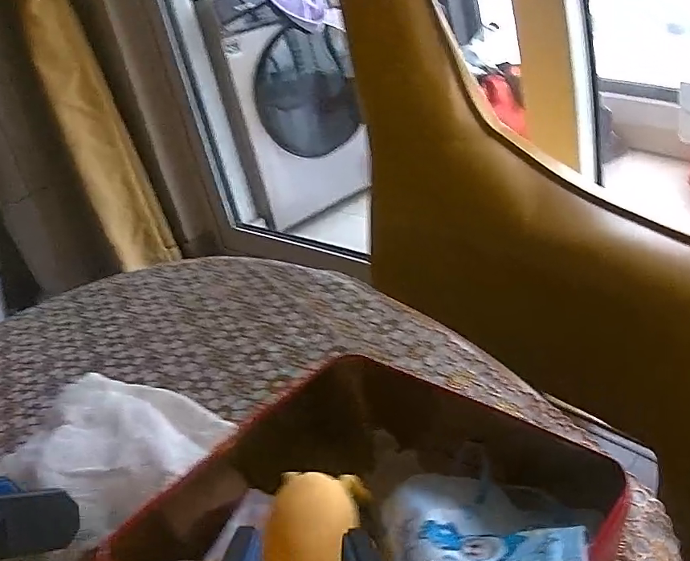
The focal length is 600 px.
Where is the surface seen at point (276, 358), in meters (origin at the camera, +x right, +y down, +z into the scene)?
(-0.053, 0.060, 0.459)

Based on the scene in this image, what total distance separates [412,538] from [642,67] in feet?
7.704

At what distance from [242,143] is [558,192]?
1.295 metres

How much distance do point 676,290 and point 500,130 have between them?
0.989 feet

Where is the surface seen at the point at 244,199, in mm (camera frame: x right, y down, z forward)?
(-300, -251, 1802)

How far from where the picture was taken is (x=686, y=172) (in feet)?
6.270

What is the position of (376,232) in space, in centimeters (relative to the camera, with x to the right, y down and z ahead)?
(4.5, -7.0, 86.7)

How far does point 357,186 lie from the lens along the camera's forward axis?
213.9 centimetres

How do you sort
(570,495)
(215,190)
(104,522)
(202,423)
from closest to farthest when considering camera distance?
(570,495)
(104,522)
(202,423)
(215,190)

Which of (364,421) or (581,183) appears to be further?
(581,183)

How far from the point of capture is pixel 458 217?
28.71 inches

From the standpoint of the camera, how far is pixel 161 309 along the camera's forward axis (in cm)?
57.6

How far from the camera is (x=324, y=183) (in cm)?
203.1

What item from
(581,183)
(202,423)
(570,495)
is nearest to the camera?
(570,495)

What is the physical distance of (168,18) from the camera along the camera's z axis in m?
1.444

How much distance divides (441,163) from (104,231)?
118.7 cm

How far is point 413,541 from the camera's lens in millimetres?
231

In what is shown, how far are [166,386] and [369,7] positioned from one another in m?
0.525

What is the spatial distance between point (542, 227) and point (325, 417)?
41.6 cm

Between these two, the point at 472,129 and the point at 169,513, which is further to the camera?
the point at 472,129

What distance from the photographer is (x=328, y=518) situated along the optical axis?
0.249m

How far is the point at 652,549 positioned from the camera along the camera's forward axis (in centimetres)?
25.3

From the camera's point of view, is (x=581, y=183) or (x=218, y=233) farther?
(x=218, y=233)
